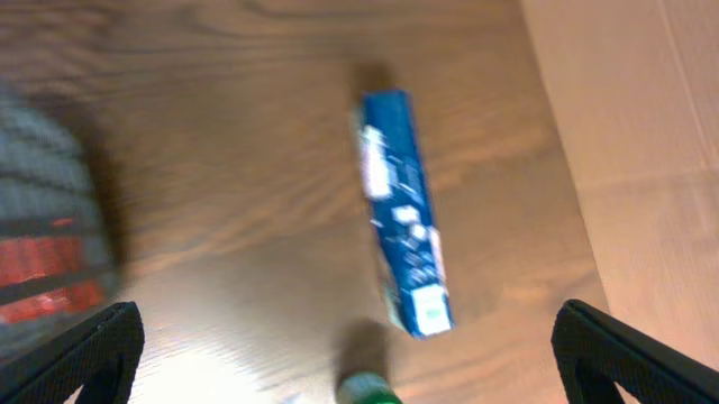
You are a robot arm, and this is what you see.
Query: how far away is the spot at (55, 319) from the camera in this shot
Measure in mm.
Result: ~235 millimeters
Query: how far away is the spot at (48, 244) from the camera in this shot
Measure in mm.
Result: ~253 millimeters
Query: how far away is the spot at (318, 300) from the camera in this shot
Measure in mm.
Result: ~438 millimeters
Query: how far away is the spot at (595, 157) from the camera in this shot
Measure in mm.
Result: ~485 millimeters
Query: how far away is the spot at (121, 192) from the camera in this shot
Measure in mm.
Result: ~397 millimeters
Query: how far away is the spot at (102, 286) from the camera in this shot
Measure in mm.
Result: ~328 millimeters
